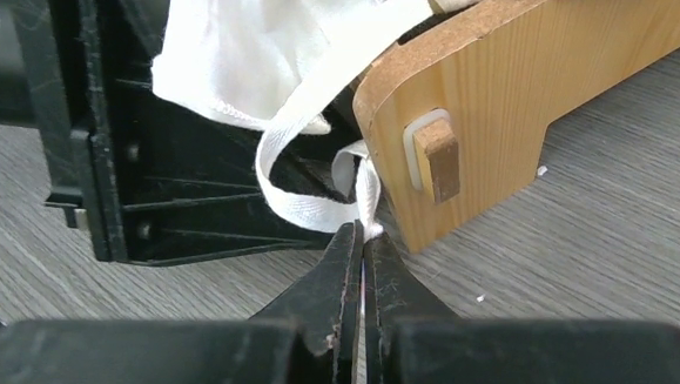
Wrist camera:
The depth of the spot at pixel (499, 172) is 19.0 cm.
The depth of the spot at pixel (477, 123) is 15.6 cm.
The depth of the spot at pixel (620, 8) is 14.5 cm.
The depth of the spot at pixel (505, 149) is 17.7 cm.
